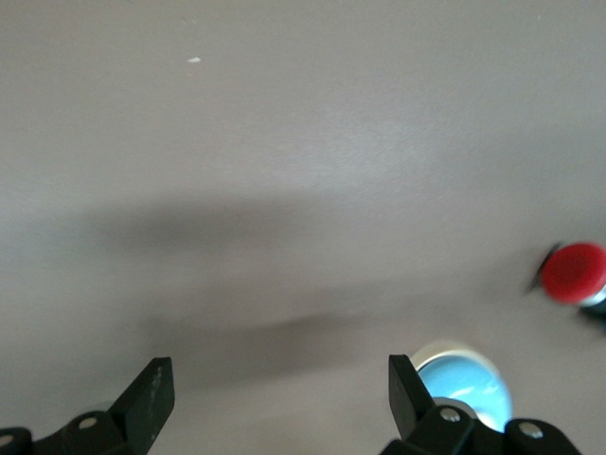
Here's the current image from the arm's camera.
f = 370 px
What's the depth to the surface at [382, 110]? 213 millimetres
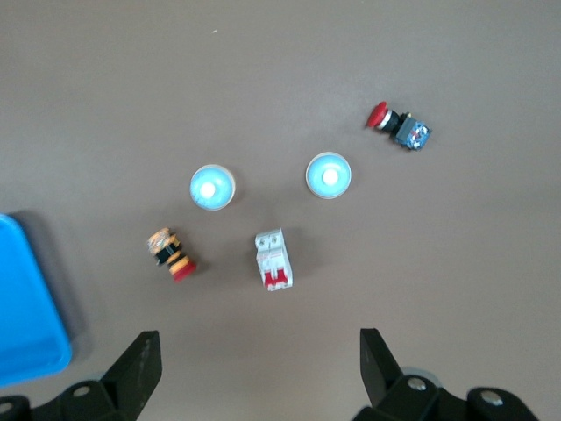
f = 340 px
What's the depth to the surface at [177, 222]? 512 millimetres
